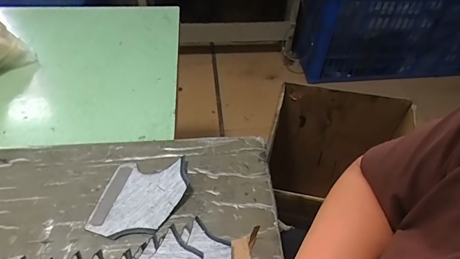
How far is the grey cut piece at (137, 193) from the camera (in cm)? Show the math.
Edges: (84, 229), (184, 157)
Physical size ≈ 16.1 cm
Apparent size = sqrt((184 - 84)^2 + (229 - 157)^2) = 123 px
Focal length ≈ 340 px
Distance = focal length * physical size / apparent size = 340 * 16.1 / 123 = 44.5 cm
